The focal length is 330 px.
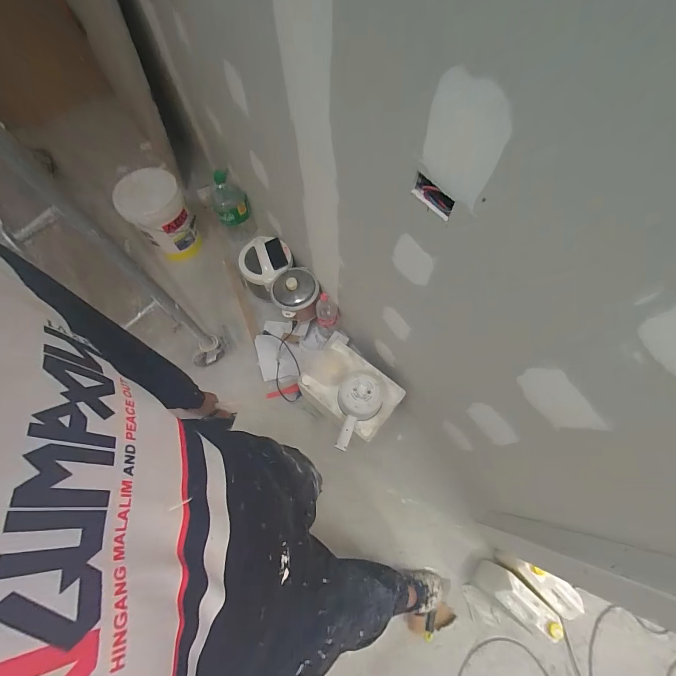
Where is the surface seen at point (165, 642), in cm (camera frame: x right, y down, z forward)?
(-11.6, 20.4, 21.8)

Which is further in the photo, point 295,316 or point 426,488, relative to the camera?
point 295,316

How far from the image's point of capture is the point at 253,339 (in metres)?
1.588

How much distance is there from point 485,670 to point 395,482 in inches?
25.50

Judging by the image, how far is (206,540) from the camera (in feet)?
0.931

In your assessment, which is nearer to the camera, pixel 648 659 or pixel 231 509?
pixel 231 509

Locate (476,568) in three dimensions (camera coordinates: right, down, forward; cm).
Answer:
(51.3, 85.2, 120.4)

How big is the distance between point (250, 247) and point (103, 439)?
4.776 feet

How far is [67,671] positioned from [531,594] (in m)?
1.325

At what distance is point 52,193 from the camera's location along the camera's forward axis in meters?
0.649

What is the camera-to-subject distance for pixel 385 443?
4.514ft

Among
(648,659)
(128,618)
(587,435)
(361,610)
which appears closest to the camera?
(128,618)

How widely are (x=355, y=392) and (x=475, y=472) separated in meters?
0.548

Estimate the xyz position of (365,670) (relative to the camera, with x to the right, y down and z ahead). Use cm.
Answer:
(9.8, 117.4, 114.9)

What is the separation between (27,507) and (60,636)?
68mm

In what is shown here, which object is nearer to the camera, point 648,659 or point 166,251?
point 648,659

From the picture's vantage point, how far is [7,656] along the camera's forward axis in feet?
0.493

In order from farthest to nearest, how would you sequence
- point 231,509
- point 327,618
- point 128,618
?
point 327,618 > point 231,509 > point 128,618

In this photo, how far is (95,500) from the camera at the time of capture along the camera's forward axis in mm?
212

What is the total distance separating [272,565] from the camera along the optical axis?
36.3cm

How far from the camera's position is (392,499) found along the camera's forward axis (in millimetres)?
1324

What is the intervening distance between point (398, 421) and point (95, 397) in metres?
1.244

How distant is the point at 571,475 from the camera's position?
0.958m
